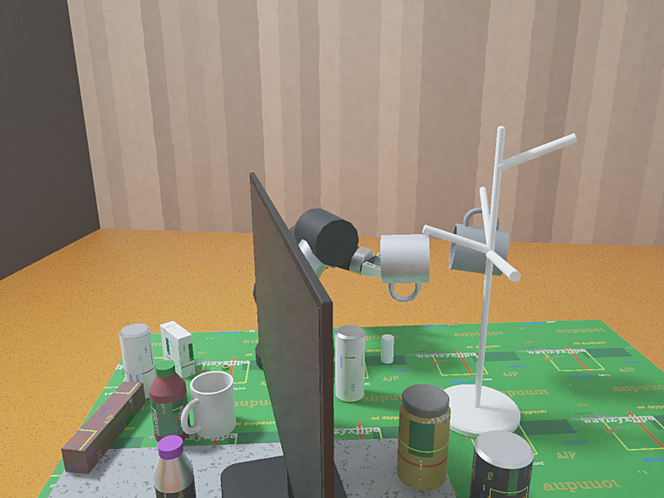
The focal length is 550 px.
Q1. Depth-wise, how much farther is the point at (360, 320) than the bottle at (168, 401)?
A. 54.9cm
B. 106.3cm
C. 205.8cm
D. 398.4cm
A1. C

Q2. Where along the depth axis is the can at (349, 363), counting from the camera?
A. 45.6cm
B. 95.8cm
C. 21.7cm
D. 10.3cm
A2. B

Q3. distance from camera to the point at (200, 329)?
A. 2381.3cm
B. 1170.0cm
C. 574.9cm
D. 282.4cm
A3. D

